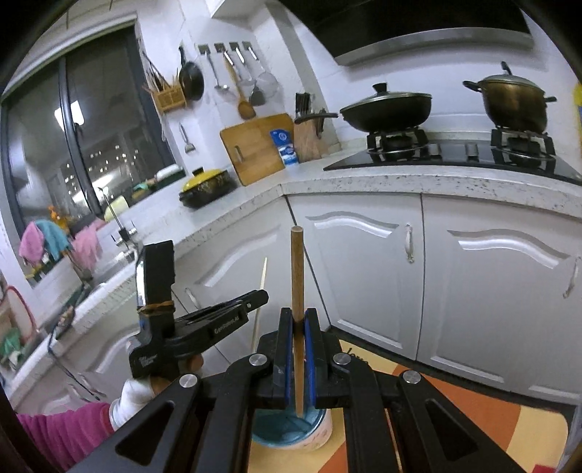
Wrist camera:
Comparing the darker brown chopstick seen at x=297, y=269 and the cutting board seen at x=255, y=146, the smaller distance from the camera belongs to the darker brown chopstick.
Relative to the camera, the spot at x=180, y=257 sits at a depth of 53 centimetres.
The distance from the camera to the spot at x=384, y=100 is 46 centimetres.
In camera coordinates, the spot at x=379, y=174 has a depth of 44 centimetres.
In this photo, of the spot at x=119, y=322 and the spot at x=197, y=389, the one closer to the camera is the spot at x=197, y=389.
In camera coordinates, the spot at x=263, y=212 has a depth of 70 centimetres.
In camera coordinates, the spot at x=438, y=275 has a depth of 49 centimetres.
